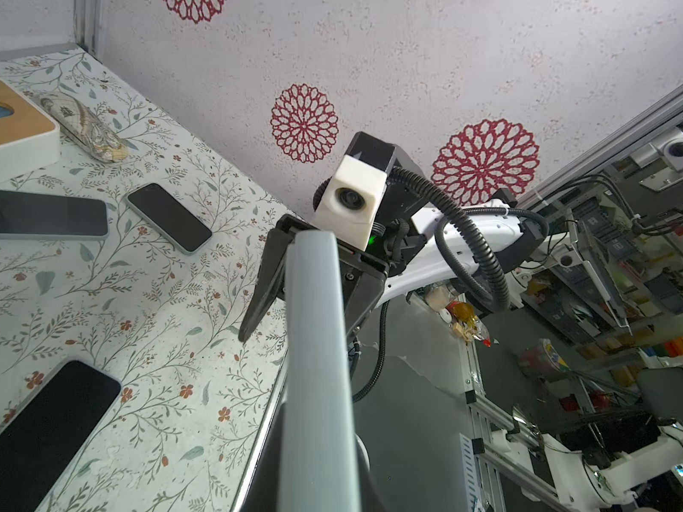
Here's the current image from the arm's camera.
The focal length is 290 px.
(1) In this picture, how far from the camera is the spot at (47,85) (centimeters)?
Solution: 49.8 centimetres
(2) Measure the straight-line distance from the spot at (47,85) to the spot at (4,407). [centimeters]
Solution: 55.3 centimetres
(3) What is the direct line distance between the spot at (153,299) and the spot at (488,402) (centimeters)?
Solution: 83.5 centimetres
(4) distance the spot at (600,19) and the spot at (43,402)
[centimeters]
Solution: 95.9 centimetres
(5) How far does the camera sit from the spot at (606,107) (centimeters)?
Solution: 59.0 centimetres
